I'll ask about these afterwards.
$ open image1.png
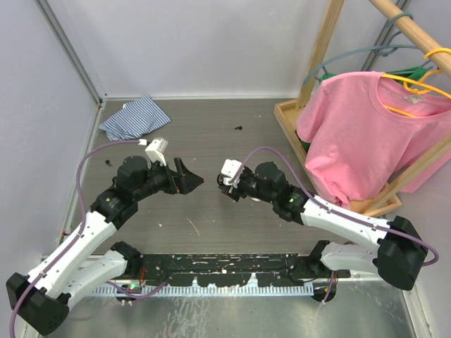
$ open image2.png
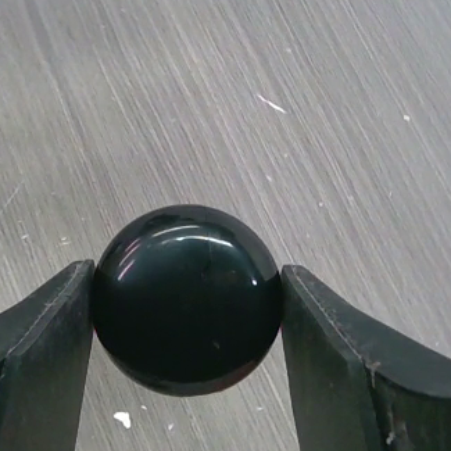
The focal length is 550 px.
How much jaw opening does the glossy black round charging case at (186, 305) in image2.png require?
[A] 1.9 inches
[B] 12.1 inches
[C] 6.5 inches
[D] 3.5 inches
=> A
